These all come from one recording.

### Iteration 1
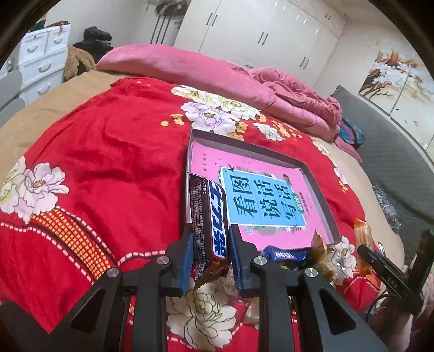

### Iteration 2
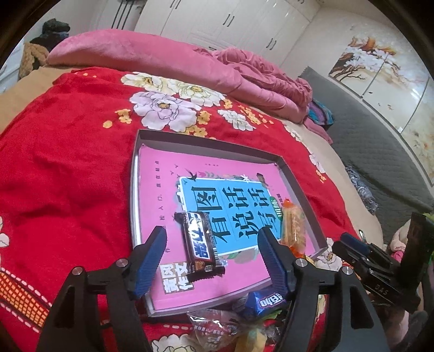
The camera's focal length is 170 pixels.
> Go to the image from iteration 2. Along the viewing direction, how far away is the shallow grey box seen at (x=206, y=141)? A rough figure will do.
around 274 millimeters
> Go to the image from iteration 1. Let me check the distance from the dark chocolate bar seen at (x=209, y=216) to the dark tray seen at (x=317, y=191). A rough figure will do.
around 345 millimeters
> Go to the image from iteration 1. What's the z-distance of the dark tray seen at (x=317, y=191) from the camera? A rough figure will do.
around 343 millimeters
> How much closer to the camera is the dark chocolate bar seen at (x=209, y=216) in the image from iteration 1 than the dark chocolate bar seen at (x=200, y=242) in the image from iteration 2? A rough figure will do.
63 millimeters
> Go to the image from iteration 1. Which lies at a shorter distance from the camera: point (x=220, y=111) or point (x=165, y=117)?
point (x=165, y=117)
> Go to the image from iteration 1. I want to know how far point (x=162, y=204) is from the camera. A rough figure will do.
around 214 millimeters
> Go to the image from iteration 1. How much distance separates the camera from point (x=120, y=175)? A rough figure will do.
around 221 millimeters
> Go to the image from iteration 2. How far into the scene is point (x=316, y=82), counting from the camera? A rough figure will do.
around 1473 millimeters
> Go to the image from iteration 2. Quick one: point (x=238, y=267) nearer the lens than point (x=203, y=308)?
no
